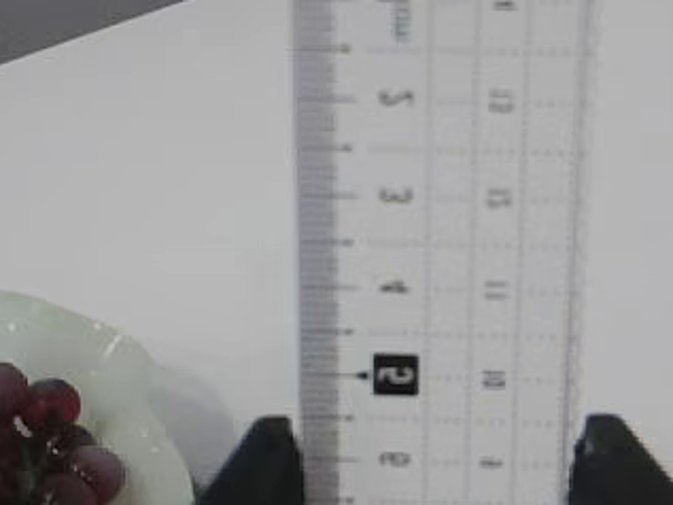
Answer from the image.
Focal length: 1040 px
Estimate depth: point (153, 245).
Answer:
21.0 in
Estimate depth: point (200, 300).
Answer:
19.2 in
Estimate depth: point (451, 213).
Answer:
4.2 in
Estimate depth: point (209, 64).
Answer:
28.3 in
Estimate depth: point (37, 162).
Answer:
24.4 in
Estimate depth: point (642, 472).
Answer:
3.9 in
